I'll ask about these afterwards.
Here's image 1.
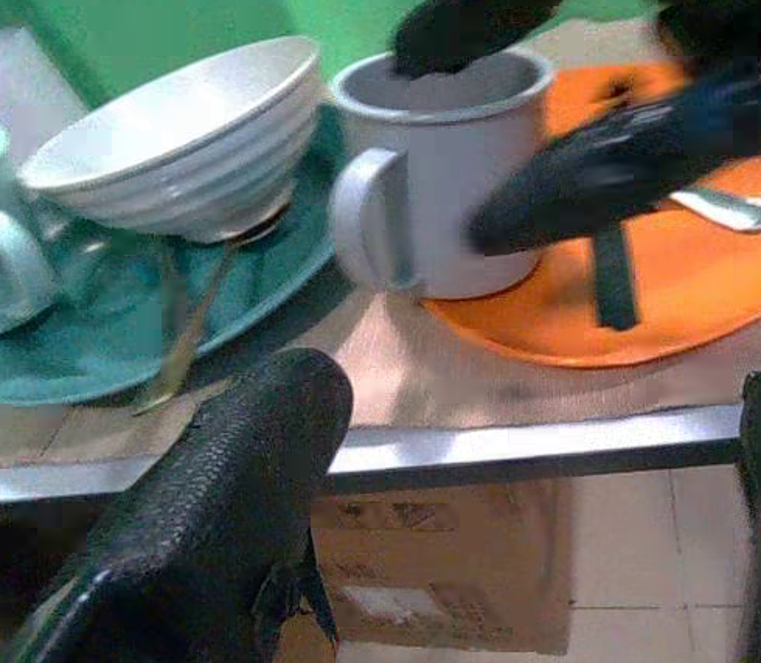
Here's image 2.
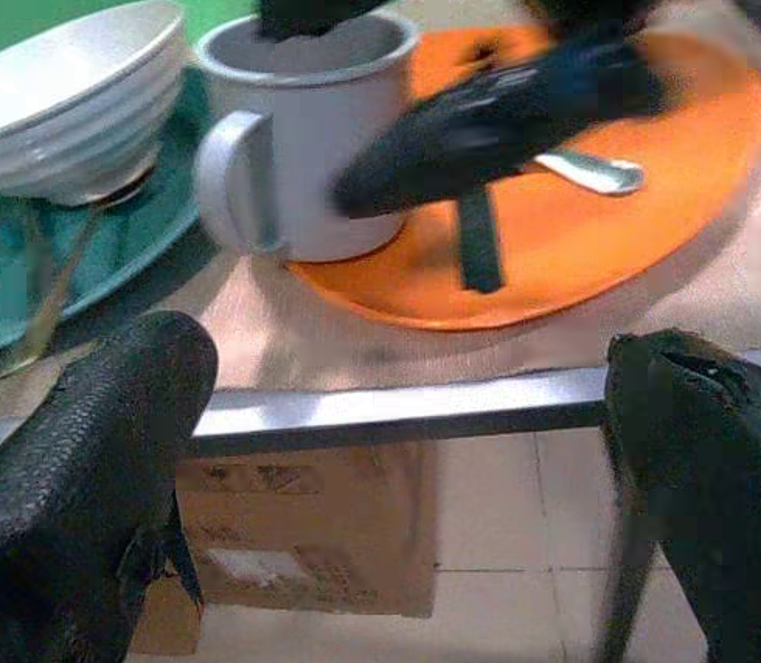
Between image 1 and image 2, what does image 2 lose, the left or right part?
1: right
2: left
2
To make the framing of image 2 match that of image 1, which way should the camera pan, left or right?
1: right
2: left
2
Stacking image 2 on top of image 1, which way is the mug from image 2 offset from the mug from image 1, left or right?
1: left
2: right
1
